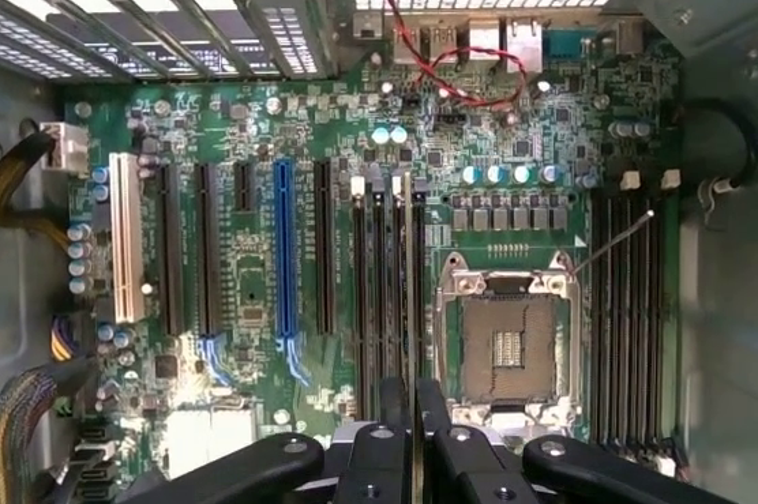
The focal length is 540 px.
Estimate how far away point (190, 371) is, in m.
0.289
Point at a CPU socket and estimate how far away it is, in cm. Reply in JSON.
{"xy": [505, 338], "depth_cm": 28.5}
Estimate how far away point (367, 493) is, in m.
0.089
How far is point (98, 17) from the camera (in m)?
0.194
